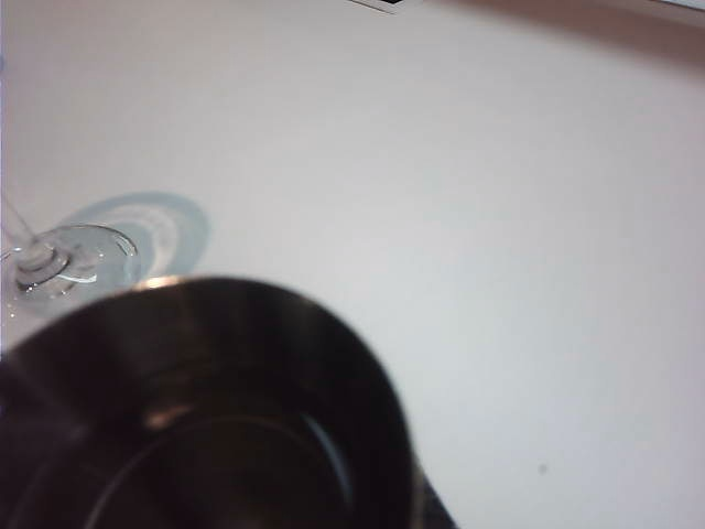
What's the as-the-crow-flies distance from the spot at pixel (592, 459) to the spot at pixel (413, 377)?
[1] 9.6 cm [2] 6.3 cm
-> 2
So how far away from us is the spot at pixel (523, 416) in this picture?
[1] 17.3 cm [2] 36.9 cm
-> 1
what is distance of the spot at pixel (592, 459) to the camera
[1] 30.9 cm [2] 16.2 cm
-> 2
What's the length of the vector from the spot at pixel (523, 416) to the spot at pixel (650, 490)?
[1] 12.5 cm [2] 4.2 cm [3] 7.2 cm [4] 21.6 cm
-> 2
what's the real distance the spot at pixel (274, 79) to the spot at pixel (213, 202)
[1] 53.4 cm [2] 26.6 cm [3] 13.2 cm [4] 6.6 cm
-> 3
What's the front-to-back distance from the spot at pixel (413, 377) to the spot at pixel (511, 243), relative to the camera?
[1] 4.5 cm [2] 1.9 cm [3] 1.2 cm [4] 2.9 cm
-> 1
